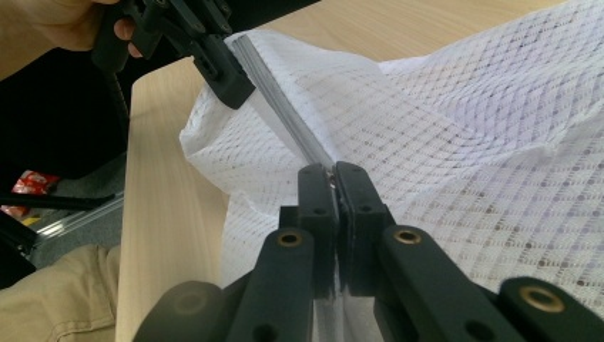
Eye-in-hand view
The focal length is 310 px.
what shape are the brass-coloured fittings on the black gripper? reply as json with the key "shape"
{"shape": "round"}
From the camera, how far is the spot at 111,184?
138.4 cm
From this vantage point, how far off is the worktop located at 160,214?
23.5 cm
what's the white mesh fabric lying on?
a light wooden table
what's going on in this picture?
two black grippers, one of them held by a hand, are at the zipper of a white mesh item on a light wooden table.
